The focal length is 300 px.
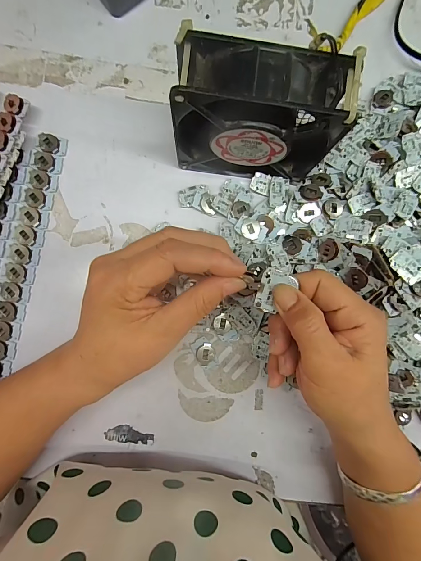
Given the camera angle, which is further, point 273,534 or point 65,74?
point 65,74

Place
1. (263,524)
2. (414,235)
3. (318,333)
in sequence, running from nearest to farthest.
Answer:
(318,333) < (263,524) < (414,235)

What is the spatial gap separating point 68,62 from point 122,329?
0.28 m

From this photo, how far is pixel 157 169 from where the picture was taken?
296 mm

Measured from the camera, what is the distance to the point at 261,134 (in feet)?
0.72

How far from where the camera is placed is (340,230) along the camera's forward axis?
0.27m

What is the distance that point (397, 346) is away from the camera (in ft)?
0.90

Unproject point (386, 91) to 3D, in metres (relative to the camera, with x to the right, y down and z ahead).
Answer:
(0.176, -0.189, 0.301)

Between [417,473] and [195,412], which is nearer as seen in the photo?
[417,473]

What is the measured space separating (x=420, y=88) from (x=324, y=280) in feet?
0.85

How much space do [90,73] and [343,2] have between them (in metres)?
0.27

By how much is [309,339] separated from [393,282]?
0.13m

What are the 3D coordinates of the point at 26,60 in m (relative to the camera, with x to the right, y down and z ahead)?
(-0.178, -0.213, 0.292)

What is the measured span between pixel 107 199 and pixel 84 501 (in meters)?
0.24

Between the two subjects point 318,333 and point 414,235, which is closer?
point 318,333

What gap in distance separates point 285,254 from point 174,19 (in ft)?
0.86

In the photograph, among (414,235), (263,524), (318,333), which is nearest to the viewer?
(318,333)

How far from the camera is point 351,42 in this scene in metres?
0.31

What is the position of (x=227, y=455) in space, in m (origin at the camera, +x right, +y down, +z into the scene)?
(0.016, 0.168, 0.290)

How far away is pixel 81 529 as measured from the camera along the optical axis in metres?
0.18

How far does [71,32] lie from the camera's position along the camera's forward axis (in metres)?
0.29

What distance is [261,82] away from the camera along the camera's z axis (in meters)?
0.18

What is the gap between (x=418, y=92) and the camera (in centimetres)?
30.4
